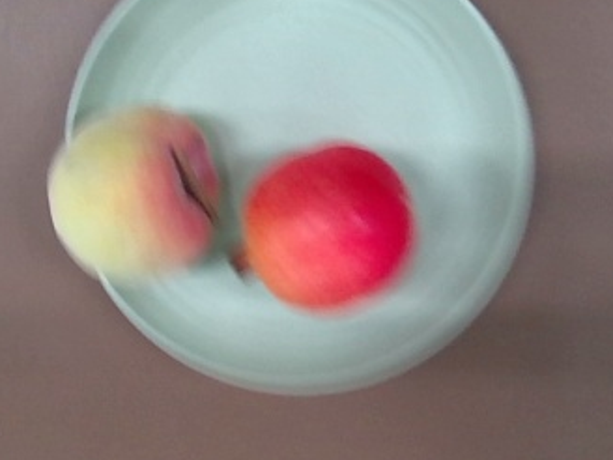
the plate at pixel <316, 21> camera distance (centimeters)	36.0
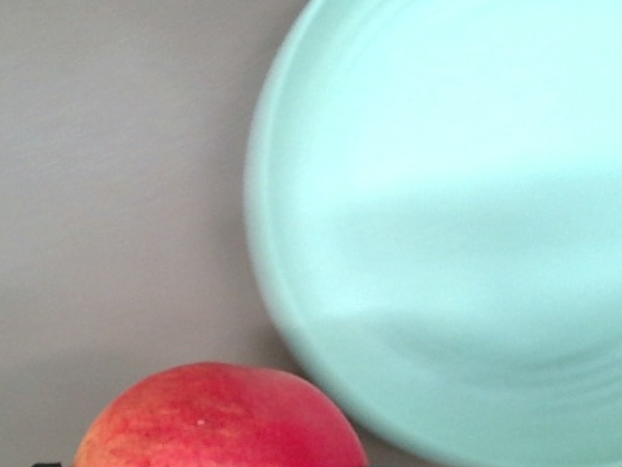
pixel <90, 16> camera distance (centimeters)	24.9
